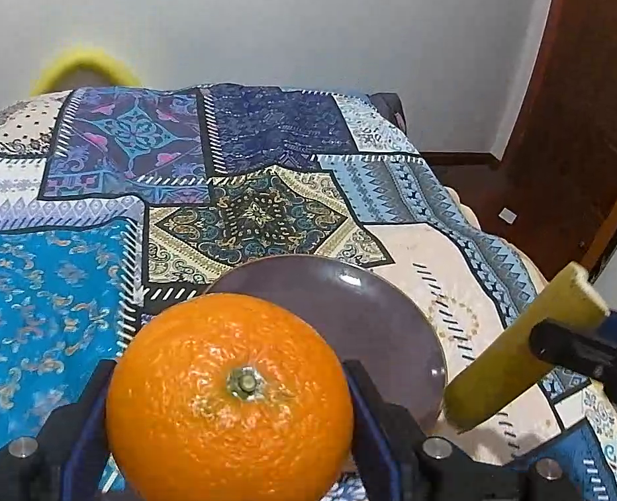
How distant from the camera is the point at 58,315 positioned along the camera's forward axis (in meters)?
0.268

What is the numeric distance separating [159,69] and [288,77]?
1.518 feet

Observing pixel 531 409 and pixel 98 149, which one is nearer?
pixel 531 409

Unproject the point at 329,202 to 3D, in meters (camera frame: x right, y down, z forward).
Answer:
(0.025, -0.056, 0.480)

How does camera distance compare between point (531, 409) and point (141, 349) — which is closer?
point (141, 349)

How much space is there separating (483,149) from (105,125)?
217.7cm

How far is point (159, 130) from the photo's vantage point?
50.6 centimetres

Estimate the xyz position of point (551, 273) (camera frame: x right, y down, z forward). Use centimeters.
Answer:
(111.2, 9.0, 160.6)

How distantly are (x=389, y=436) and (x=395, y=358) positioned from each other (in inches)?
9.22

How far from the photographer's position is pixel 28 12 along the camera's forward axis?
82.9cm

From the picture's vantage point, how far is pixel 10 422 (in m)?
0.193

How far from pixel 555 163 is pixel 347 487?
2092mm

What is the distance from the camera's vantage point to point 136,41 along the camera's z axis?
3.490ft

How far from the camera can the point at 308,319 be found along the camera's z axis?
1.050 ft

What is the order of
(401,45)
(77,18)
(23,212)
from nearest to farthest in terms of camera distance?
(23,212)
(77,18)
(401,45)

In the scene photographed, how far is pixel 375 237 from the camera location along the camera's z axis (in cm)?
43.2

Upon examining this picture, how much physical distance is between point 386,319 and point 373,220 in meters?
0.172

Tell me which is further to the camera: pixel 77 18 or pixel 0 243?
pixel 77 18

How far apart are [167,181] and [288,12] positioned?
1.064 m

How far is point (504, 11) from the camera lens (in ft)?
5.159

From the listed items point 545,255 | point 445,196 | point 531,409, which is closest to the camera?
point 531,409

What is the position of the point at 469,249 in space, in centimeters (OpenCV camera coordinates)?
(18.6, -0.2, 44.2)

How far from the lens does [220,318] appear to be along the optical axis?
9.0cm
